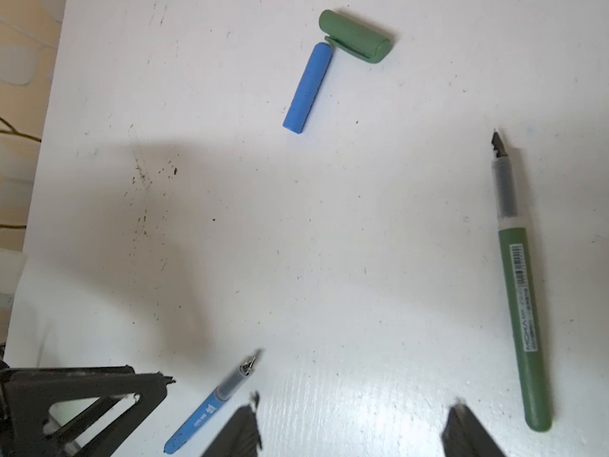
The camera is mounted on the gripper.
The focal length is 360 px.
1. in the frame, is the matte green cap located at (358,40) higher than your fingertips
yes
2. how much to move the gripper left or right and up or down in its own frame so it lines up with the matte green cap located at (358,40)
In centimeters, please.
right by 0.7, then up by 7.9
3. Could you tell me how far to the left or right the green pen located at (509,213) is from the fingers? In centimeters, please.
right by 7.4
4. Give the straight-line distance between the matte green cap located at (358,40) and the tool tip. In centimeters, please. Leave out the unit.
20.1
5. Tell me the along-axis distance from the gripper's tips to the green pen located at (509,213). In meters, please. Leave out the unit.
0.087
